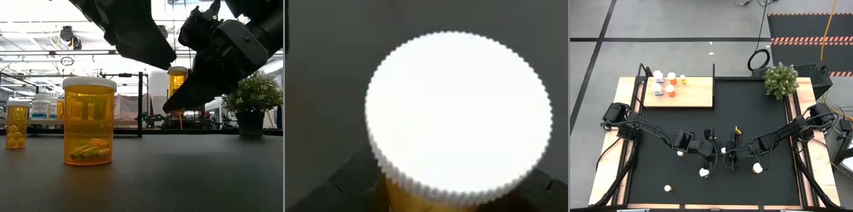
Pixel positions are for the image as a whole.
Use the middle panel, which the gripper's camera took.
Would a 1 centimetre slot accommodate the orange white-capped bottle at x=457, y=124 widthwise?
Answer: no
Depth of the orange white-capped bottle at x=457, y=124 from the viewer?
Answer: 5.5 centimetres
